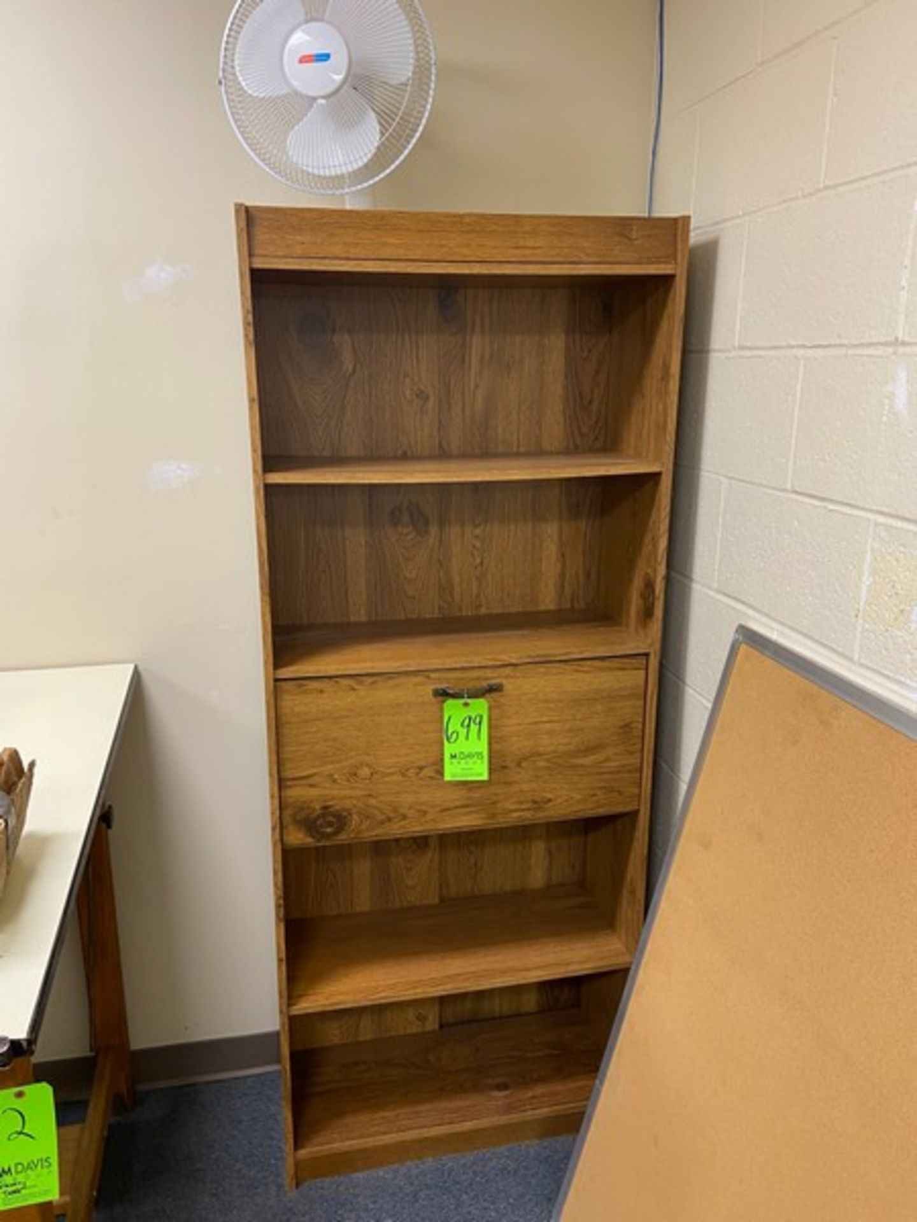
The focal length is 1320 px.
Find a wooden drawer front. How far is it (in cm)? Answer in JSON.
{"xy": [401, 749], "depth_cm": 249.7}
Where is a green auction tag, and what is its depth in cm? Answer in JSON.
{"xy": [466, 741], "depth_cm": 250.3}
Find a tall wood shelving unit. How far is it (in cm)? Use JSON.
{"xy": [458, 580], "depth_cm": 273.0}
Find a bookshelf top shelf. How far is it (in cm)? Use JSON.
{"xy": [455, 470], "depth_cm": 241.8}
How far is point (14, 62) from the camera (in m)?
2.382
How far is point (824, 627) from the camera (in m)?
2.123
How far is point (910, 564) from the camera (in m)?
1.944
